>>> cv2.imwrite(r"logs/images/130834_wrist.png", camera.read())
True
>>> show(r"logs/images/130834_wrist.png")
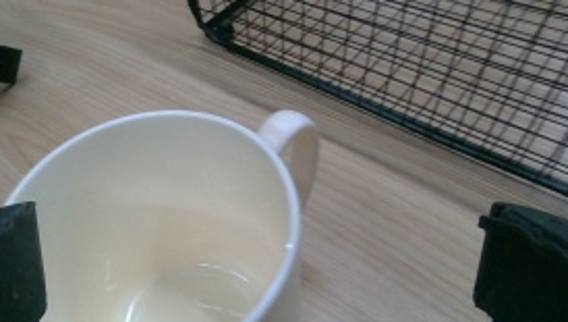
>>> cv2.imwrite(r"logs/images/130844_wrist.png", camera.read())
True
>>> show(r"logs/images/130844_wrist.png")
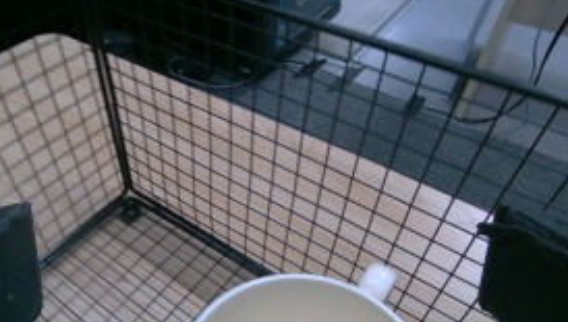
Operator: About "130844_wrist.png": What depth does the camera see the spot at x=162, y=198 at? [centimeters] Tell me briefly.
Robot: The spot at x=162, y=198 sits 31.2 cm from the camera.
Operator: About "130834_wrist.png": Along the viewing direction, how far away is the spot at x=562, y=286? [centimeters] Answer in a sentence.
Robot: Looking through the camera, the spot at x=562, y=286 is about 7.5 cm away.
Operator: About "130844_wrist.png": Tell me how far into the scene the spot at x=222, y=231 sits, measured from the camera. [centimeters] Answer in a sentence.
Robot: The distance from the camera to the spot at x=222, y=231 comes out to 29.6 cm.
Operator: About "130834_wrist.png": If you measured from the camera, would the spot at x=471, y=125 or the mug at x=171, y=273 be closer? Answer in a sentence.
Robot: Comparing how far the spot at x=471, y=125 and the mug at x=171, y=273 are from the camera, the nearer is the mug at x=171, y=273.
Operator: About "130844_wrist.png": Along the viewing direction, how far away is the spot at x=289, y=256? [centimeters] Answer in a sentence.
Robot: Relative to the camera, the spot at x=289, y=256 sits at a depth of 28.4 cm.
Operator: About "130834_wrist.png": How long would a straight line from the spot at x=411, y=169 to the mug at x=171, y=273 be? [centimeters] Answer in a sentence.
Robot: In the real scene, the spot at x=411, y=169 and the mug at x=171, y=273 are separated by 12.9 cm, point to point.
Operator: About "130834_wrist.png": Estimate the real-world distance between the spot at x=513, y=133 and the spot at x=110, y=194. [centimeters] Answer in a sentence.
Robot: Going straight from the spot at x=513, y=133 to the spot at x=110, y=194 covers 20.1 cm.
